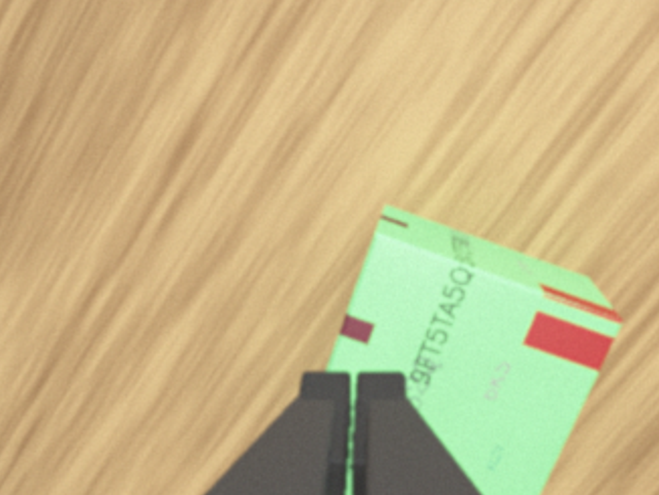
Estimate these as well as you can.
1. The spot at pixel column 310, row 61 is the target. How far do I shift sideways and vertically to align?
left by 1.3 cm / up by 4.5 cm
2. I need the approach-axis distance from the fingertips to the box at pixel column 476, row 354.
~2.8 cm
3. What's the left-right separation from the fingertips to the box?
right by 2.6 cm
